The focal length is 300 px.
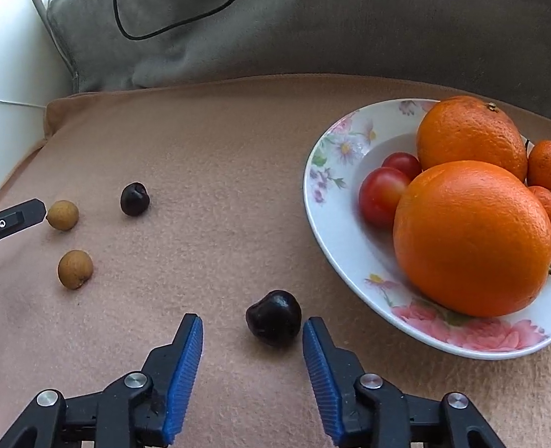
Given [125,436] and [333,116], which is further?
[333,116]

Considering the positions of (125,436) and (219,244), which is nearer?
(125,436)

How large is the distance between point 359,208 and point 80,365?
185 mm

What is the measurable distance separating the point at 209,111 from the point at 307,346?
24.9cm

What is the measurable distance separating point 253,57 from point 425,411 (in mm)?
292

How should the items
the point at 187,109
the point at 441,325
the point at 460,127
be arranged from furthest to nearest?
the point at 187,109 → the point at 460,127 → the point at 441,325

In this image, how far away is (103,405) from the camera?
0.054 metres

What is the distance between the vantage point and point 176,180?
225 mm

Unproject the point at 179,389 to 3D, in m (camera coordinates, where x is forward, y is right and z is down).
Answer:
(0.071, -0.026, 0.045)

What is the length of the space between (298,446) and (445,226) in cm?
10.5

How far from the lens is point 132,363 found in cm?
13.5

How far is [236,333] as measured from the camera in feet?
0.463

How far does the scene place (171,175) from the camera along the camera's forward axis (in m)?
0.231

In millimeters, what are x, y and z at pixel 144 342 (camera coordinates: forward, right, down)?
(143, -70, 63)

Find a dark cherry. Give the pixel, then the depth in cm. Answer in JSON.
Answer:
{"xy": [273, 317], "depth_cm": 12.6}

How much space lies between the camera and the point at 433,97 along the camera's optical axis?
22.7 centimetres

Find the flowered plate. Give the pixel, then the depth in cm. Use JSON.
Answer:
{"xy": [326, 212], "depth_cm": 14.7}

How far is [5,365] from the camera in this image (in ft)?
0.446

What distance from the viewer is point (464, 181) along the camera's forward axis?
0.100m
